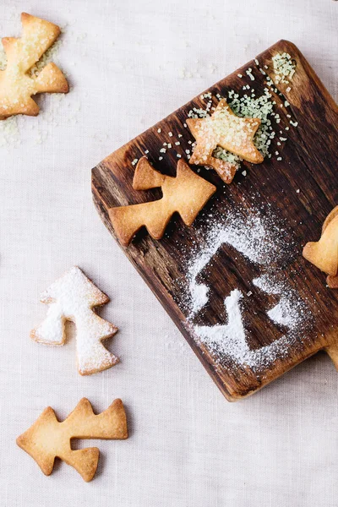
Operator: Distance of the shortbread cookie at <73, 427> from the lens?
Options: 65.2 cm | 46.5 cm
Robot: 65.2 cm
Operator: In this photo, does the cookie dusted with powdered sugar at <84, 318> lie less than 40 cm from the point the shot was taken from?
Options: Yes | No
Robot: No
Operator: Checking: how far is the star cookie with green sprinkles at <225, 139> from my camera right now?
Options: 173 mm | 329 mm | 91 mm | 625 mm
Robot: 625 mm
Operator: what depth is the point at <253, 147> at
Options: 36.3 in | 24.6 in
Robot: 24.6 in
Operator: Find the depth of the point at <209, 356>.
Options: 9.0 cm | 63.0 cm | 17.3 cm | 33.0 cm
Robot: 63.0 cm
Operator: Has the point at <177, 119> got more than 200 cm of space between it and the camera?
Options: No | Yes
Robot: No
